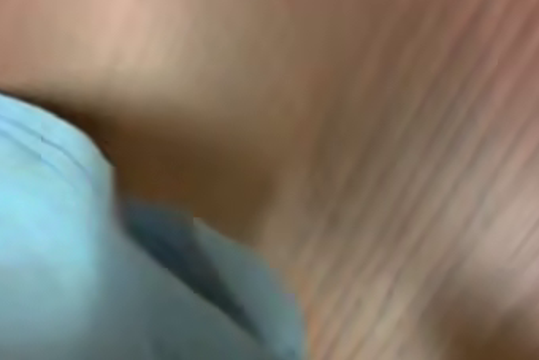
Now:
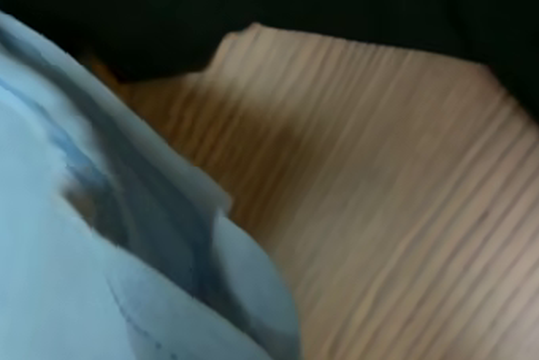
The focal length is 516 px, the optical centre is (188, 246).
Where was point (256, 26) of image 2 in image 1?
out of view
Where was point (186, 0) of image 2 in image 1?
out of view
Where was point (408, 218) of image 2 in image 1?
out of view
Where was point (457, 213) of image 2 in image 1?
out of view
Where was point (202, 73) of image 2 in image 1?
out of view
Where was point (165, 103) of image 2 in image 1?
out of view
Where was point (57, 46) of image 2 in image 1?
out of view
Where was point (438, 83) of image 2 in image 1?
out of view
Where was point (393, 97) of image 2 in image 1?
out of view
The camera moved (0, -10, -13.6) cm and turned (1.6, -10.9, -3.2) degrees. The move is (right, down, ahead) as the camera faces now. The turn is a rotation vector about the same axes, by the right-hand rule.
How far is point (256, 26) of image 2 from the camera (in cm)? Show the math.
In image 1: out of view, so can't triangulate
Estimated depth ≈ 29.2 cm
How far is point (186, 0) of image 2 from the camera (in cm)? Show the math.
In image 1: out of view, so can't triangulate
Estimated depth ≈ 28.2 cm
